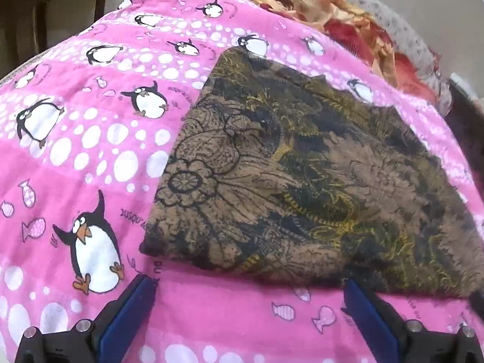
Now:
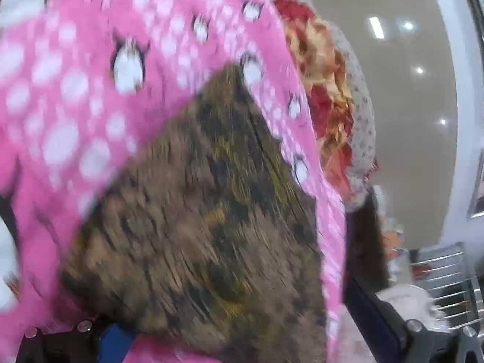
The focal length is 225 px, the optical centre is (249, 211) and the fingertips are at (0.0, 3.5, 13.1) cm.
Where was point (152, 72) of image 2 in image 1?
[170, 94]
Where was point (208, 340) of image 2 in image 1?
[312, 261]
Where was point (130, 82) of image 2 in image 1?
[158, 109]
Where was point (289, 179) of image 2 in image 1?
[354, 103]
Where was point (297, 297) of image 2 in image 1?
[426, 203]
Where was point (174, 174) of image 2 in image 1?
[211, 136]
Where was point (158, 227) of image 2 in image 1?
[204, 177]
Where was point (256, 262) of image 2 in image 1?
[353, 177]
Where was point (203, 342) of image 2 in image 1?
[306, 264]
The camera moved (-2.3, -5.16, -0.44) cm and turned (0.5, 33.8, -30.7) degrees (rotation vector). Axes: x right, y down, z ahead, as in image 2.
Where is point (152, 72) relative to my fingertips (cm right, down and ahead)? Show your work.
Same point in image 1: (170, 94)
Lens distortion: large, but it mostly cancels out here
Corrected for the turn = (170, 94) rotated by (-0.5, -33.8, 30.7) degrees = (87, -23)
Shift in y = -23 - 72 = -95 px
Pixels from centre = -23 - 211 = -234 px
Depth = (focal length * move down - pixels from centre * move ahead) / shift = (225 * (-5.16) - (-234) * (-0.44)) / (-95) = (-1161 - 102.96) / (-95) = -1263.96 / (-95) = 13.3 cm
Right of the camera ≈ -7.3 cm
Down from the camera ≈ -10.4 cm
Offset = (right, down, depth) - fingertips = (-7.3, -10.4, 13.3) - (0.0, 3.5, 13.1) = (-7.3, -13.9, 0.2) cm
If I closed now, would that point be between the fingertips? no
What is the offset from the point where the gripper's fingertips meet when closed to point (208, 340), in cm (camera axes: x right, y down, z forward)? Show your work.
Same point in image 1: (312, 261)
Lens distortion: too large to triangulate
Depth by eye ≈ 12.2 cm
Right of the camera ≈ -2.6 cm
Down from the camera ≈ 8.0 cm
Offset = (right, down, depth) - fingertips = (-2.6, 8.0, 12.2) - (0.0, 3.5, 13.1) = (-2.6, 4.5, -0.9) cm
If I closed now, would that point be between the fingertips? no
